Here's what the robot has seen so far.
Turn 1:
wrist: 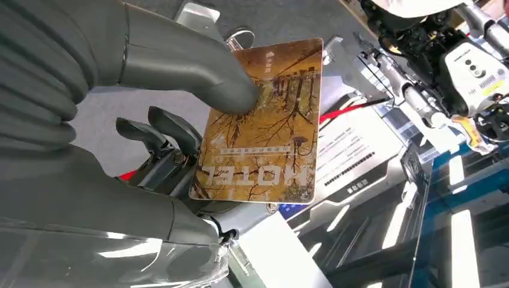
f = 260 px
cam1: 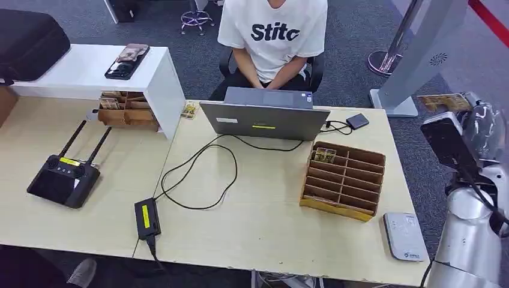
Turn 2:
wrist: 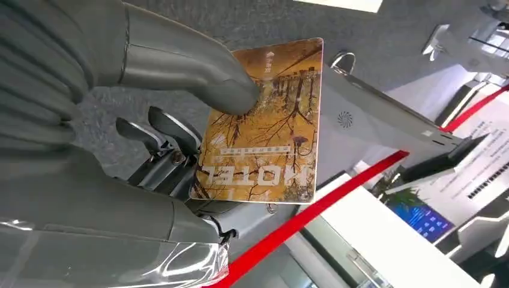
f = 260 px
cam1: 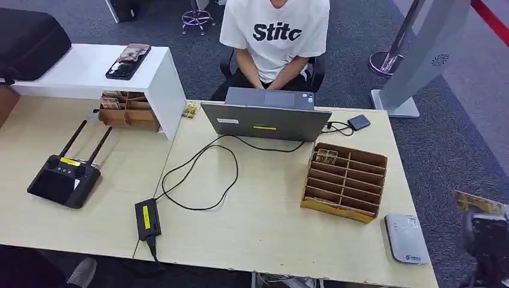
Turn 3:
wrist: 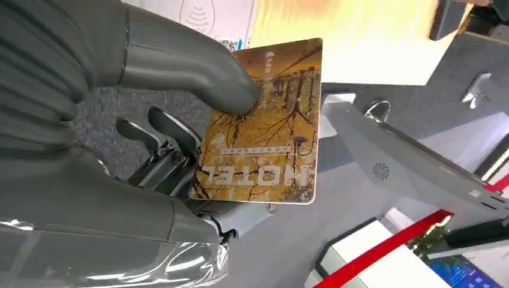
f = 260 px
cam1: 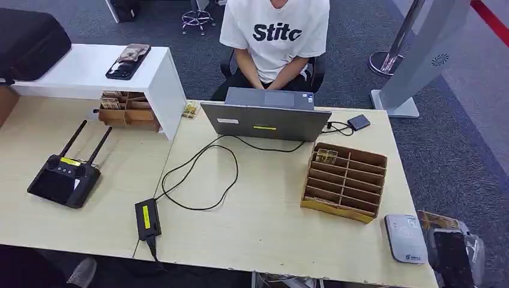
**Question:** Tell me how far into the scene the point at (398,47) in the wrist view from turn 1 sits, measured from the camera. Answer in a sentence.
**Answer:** The distance from the camera to the point at (398,47) in the wrist view from turn 1 is 176 centimeters.

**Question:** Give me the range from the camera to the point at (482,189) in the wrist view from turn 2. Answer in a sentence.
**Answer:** Measured from the camera, the point at (482,189) in the wrist view from turn 2 is 606 centimeters away.

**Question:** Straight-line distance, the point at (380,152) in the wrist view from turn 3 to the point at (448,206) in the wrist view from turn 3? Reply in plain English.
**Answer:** Straight-line distance, the point at (380,152) in the wrist view from turn 3 to the point at (448,206) in the wrist view from turn 3: 37 centimeters.

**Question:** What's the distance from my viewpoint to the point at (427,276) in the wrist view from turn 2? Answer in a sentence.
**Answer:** Seen from the camera, the point at (427,276) in the wrist view from turn 2 lies at a depth of 286 centimeters.

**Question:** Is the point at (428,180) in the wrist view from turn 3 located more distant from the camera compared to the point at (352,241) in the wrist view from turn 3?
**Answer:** no

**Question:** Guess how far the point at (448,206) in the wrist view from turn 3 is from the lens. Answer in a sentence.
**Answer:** The camera sees the point at (448,206) in the wrist view from turn 3 at a depth of 111 centimeters.

